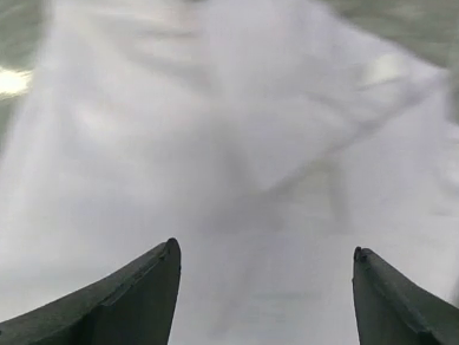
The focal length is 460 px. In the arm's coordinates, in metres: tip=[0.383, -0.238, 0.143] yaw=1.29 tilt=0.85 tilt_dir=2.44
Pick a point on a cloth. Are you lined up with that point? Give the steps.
Cloth: pixel (234, 123)
Where the gripper would land if it went straight down: (179, 204)
Offset right in the picture: about 0.033 m
Offset up in the picture: about 0.047 m
Picture right, in the arm's axes = (cos(yaw), sin(yaw)) = (cos(1.29), sin(1.29)) = (0.277, 0.961)
Picture up, in the arm's axes = (-sin(yaw), cos(yaw)) = (-0.961, 0.277)
Move = offset right * picture right + offset up * picture up = 0.033 * (0.277, 0.961) + 0.047 * (-0.961, 0.277) = (-0.036, 0.045) m
Target = tip + move = (0.383, -0.238) + (-0.036, 0.045) = (0.347, -0.193) m
Length of the move = sqrt((-0.036)^2 + 0.045^2) = 0.058 m
Lined up (within 0.02 m)? 0.058 >= 0.02, so no
